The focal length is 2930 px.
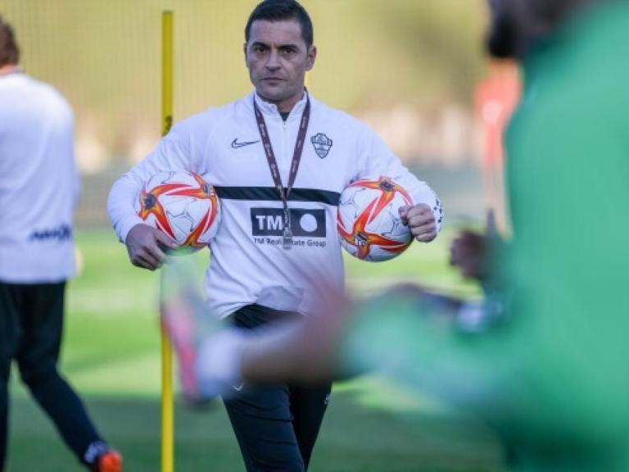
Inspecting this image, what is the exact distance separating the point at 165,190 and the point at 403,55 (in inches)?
1449

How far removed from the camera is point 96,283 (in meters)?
36.0

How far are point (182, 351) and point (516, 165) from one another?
956mm

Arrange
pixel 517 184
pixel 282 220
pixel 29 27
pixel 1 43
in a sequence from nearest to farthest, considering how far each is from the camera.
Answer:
pixel 517 184 < pixel 282 220 < pixel 1 43 < pixel 29 27

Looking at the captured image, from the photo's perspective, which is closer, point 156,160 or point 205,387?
point 205,387

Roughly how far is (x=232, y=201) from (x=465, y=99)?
1242 inches

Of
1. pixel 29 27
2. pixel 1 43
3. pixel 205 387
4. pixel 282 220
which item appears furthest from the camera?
pixel 29 27

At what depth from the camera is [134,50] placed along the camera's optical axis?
41151mm

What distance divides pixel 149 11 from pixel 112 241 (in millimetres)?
3925

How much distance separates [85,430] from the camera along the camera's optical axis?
14.6 meters

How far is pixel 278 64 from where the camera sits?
11.2 meters

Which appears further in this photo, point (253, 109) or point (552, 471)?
point (253, 109)

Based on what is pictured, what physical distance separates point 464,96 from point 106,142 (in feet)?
19.9

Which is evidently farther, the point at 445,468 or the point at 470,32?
the point at 470,32

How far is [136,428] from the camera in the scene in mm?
18576

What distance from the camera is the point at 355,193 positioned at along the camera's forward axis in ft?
35.0

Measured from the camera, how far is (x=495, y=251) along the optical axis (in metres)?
3.52

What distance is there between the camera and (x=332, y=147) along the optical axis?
36.6 feet

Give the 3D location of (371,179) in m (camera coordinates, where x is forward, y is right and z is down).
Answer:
(10.95, 0.21, -0.21)

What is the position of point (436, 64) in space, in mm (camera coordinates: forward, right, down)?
(8579, 356, -503)

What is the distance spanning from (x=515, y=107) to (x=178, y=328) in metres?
0.88

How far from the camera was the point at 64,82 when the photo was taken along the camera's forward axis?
42.7 meters

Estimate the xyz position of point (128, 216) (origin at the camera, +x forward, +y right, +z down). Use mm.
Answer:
(10624, -676, -70)
